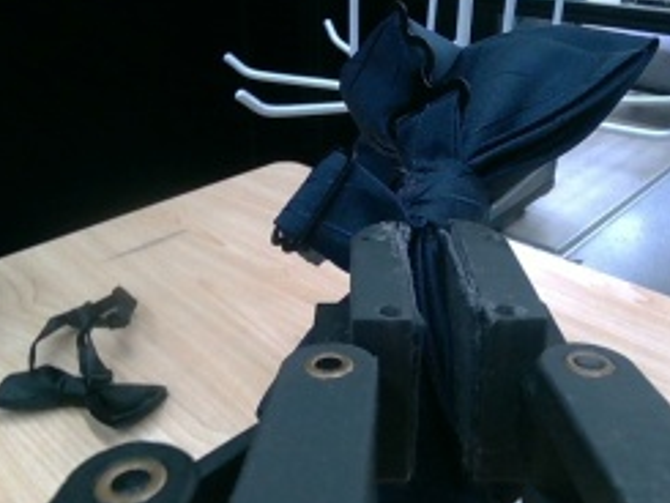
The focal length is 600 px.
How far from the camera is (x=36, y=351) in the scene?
1.425 feet

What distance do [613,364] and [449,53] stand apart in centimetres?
10.1

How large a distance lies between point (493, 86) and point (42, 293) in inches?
18.20

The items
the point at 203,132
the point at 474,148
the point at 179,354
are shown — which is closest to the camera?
the point at 474,148

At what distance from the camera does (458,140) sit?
0.131 m

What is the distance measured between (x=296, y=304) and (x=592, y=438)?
1.398 feet

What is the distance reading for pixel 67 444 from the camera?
35.8 cm

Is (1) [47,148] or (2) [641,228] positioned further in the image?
(2) [641,228]

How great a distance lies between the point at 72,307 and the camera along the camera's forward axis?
0.480m

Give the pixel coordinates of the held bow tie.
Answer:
(469,121)

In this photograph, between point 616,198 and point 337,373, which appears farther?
point 616,198

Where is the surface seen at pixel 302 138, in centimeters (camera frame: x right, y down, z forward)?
(-8.5, -30.5, 160.2)

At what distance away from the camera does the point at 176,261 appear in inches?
21.35

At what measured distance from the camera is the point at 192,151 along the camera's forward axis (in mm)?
1357

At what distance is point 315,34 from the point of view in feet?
4.699

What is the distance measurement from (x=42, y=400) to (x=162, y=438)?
8.3cm

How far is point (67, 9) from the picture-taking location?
1048 mm

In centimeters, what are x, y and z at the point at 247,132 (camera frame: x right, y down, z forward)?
(-21.1, -29.1, 146.9)
